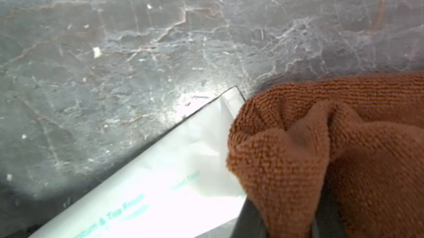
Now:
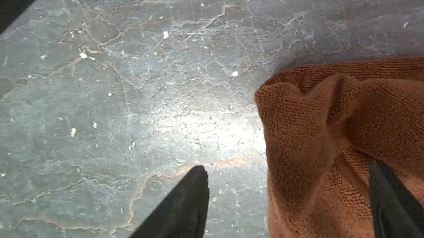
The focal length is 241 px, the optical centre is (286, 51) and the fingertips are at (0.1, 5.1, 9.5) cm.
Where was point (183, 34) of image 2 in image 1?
[124, 51]
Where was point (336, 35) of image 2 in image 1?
[355, 52]
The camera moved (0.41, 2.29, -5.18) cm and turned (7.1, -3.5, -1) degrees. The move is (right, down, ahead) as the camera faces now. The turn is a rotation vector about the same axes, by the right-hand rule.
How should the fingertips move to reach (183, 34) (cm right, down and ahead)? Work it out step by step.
In image 1: (124, 51)
Lens distortion: small
Without the rotation = (124, 51) rotated by (-7.1, 3.5, 1) degrees = (143, 78)
Disparity in y = 78 − 34 = 44 px
Pixels from centre = 78 − 51 = 27 px
Depth = (focal length × move down − pixels from centre × move ahead) ÷ disparity = (241 × 2.29 − 27 × (-5.18)) ÷ 44 = (551.89 − (-139.86)) ÷ 44 = 691.75 ÷ 44 = 15.7 cm
Right of the camera = (x − centre x) × depth ÷ focal length = (183 − 286) × 15.7 ÷ 241 = -6.7 cm
Down from the camera = (y − centre y) × depth ÷ focal length = (34 − 51) × 15.7 ÷ 241 = -1.1 cm
From the fingertips = (right, down, depth) − fingertips = (-6.7, -1.1, 15.7) − (0.1, 5.1, 9.5) = (-6.8, -6.2, 6.2) cm
If I closed now, would that point be between the fingertips? no
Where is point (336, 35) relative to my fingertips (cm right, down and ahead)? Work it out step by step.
In image 1: (355, 52)
Lens distortion: small
Without the rotation = (355, 52) rotated by (-7.1, 3.5, 1) degrees = (372, 84)
Disparity in y = 84 − 35 = 49 px
Pixels from centre = 84 − 51 = 33 px
Depth = (focal length × move down − pixels from centre × move ahead) ÷ disparity = (241 × 2.29 − 33 × (-5.18)) ÷ 49 = (551.89 − (-170.94)) ÷ 49 = 722.83 ÷ 49 = 14.8 cm
Right of the camera = (x − centre x) × depth ÷ focal length = (336 − 286) × 14.8 ÷ 241 = 3.1 cm
Down from the camera = (y − centre y) × depth ÷ focal length = (35 − 51) × 14.8 ÷ 241 = -1.0 cm
From the fingertips = (right, down, depth) − fingertips = (3.1, -1.0, 14.8) − (0.1, 5.1, 9.5) = (3.0, -6.1, 5.3) cm
If I closed now, would that point be between the fingertips? no
